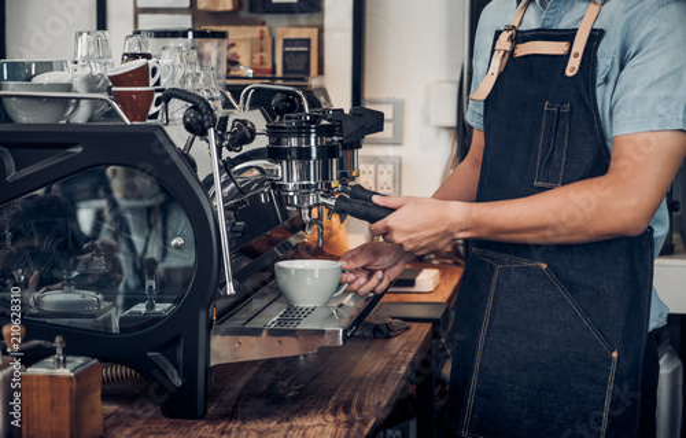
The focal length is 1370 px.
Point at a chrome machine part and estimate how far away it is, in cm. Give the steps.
Pixel: (221, 214)
Edges: (211, 128), (231, 294)
Size in pixels = √((231 − 211)² + (294 − 128)²) = 167 px
Actual size ≈ 24.0 cm
Distance = focal length × actual size ÷ size in pixels = 1370 × 24.0 ÷ 167 = 196.9 cm
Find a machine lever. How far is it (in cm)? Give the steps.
Pixel: (361, 209)
Edges: (334, 203), (393, 212)
Size in pixels = √((393 − 334)² + (212 − 203)²) = 60 px
Actual size ≈ 9.5 cm
Distance = focal length × actual size ÷ size in pixels = 1370 × 9.5 ÷ 60 = 216.9 cm
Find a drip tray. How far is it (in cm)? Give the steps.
Pixel: (286, 326)
Edges: (210, 341), (380, 298)
Size in pixels = √((380 − 210)² + (341 − 298)²) = 175 px
Actual size ≈ 26.5 cm
Distance = focal length × actual size ÷ size in pixels = 1370 × 26.5 ÷ 175 = 207.5 cm
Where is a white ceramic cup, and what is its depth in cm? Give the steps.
Pixel: (309, 280)
Edges: (276, 279), (346, 284)
Size in pixels = √((346 − 276)² + (284 − 279)²) = 70 px
Actual size ≈ 11.4 cm
Distance = focal length × actual size ÷ size in pixels = 1370 × 11.4 ÷ 70 = 223.1 cm
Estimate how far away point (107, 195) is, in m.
2.01
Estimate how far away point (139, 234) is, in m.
2.01
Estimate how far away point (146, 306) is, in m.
2.02
